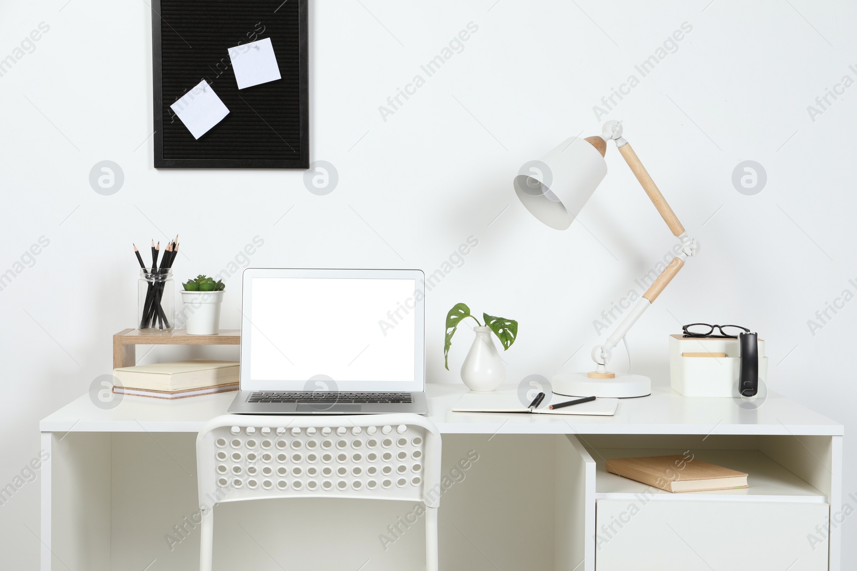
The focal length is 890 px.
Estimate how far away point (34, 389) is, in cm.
180.4
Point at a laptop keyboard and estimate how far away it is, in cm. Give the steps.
Location: (328, 397)
Endpoints: (250, 395), (411, 397)
Size in pixels = √((411 − 250)² + (397 − 395)²) = 161 px
Physical size ≈ 28.1 cm
Depth = focal length × physical size / size in pixels = 890 × 28.1 / 161 = 155.3 cm
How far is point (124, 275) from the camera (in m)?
1.807
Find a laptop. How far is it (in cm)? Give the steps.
Location: (332, 342)
Endpoints: (241, 347), (424, 338)
Size in pixels = √((424 − 241)² + (347 − 338)²) = 183 px
Physical size ≈ 32.9 cm
Depth = focal length × physical size / size in pixels = 890 × 32.9 / 183 = 160.0 cm
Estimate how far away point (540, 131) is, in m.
1.819
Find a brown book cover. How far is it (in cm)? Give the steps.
Location: (678, 473)
Endpoints: (606, 465), (746, 480)
Size in pixels = √((746 − 606)² + (480 − 465)²) = 141 px
Physical size ≈ 23.4 cm
Depth = focal length × physical size / size in pixels = 890 × 23.4 / 141 = 147.7 cm
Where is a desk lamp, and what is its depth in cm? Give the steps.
Location: (561, 211)
Endpoints: (581, 138), (622, 395)
Size in pixels = √((622 − 581)² + (395 − 138)²) = 260 px
Physical size ≈ 47.1 cm
Depth = focal length × physical size / size in pixels = 890 × 47.1 / 260 = 161.2 cm
